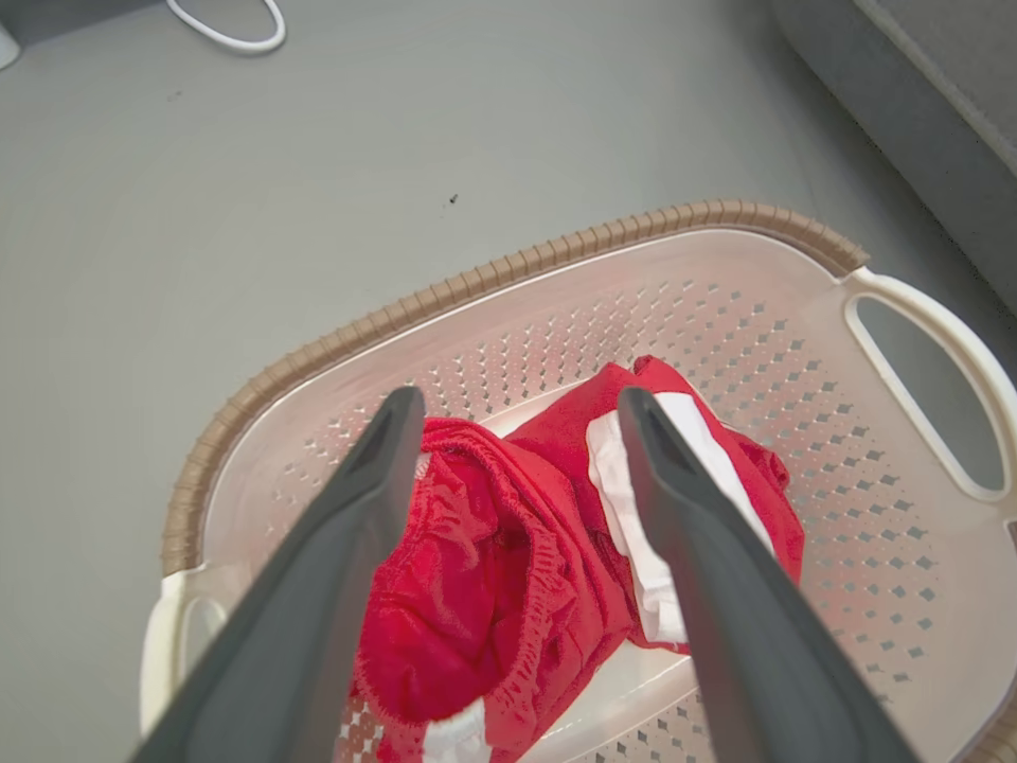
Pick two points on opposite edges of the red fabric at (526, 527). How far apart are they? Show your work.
True span ≈ 12.8 cm
Opposite edges: (458, 419), (609, 657)
Span in the image = √((609 - 458)² + (657 - 419)²) = 282 px
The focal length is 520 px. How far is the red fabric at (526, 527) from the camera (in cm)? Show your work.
Distance from the camera = focal length × true span / span in the image = 520 × 12.8 / 282 = 23.6 cm
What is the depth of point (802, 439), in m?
0.28
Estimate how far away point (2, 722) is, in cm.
26.7
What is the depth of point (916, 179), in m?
0.37
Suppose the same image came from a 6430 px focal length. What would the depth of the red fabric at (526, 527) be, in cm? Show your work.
Distance from the camera = focal length × true span / span in the image = 6430 × 12.8 / 282 = 291.9 cm
